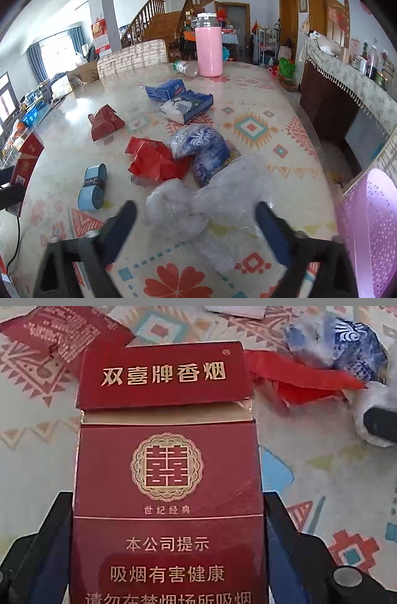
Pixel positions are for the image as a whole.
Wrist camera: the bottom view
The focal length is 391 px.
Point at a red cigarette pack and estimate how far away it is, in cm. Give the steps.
Position in the image: (167, 485)
Opposite edges: (75, 489), (261, 484)
Apparent size = √((261 − 75)² + (489 − 484)²) = 186 px
Physical size ≈ 5.3 cm
Depth = focal length × physical size ÷ apparent size = 391 × 5.3 ÷ 186 = 11.1 cm
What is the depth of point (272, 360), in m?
0.259
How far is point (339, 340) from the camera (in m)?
0.266
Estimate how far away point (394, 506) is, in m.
0.206
